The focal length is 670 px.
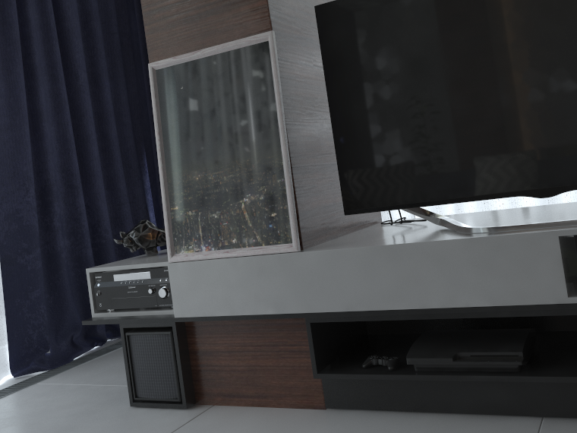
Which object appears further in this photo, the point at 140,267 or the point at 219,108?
the point at 140,267

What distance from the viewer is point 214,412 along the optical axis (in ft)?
7.48

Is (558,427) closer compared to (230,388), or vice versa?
(558,427)

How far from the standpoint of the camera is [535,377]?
5.98 ft

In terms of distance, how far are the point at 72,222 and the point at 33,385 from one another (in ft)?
2.96

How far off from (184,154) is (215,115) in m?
0.18

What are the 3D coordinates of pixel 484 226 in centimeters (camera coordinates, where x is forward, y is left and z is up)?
(194, -55, -3)

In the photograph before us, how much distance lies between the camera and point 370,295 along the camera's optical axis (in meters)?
2.00

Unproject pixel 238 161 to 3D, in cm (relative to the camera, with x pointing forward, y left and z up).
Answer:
(218, 16, 18)

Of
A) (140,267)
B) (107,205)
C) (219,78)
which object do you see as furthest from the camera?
(107,205)

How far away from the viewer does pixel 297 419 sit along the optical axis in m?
2.11

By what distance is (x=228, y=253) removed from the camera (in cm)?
220

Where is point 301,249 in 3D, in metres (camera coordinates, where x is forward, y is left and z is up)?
(2.14, -0.04, -0.10)

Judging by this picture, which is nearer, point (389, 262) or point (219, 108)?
point (389, 262)

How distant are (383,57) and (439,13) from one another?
0.70 feet

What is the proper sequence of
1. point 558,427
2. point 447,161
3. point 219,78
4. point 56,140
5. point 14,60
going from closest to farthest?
point 558,427
point 447,161
point 219,78
point 14,60
point 56,140

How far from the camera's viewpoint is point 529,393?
1.89 meters

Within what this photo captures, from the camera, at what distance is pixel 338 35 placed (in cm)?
217

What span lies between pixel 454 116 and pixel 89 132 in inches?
89.0

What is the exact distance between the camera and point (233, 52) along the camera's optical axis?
85.3 inches

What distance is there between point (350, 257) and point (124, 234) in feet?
3.60

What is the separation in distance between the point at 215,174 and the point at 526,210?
44.1 inches

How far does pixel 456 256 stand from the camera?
187cm
